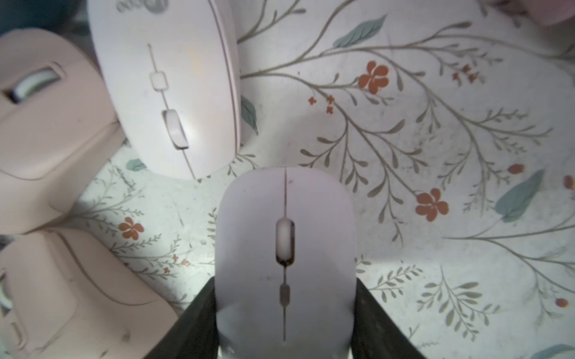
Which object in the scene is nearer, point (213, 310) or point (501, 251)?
point (213, 310)

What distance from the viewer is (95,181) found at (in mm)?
121

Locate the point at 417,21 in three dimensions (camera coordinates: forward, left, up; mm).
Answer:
(105, -70, 76)

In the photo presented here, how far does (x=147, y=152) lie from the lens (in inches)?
3.89

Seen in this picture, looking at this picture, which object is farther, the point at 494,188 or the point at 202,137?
the point at 494,188

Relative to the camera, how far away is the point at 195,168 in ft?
0.34

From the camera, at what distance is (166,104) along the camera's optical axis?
0.09m

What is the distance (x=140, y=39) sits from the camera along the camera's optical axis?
8.1cm

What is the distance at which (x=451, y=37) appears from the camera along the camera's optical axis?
10.6 cm

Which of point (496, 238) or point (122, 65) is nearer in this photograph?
point (122, 65)

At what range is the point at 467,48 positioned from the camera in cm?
10.7

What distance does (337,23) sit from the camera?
0.11 m

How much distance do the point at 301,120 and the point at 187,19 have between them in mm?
66

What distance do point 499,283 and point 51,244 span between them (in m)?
0.26

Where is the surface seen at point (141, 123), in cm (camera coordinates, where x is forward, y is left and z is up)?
(9.3, 6.6, 2.3)

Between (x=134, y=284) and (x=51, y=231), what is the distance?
5.1 cm

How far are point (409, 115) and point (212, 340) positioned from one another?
0.449ft

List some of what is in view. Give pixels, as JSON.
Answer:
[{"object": "pale white mouse", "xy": [284, 217]}]
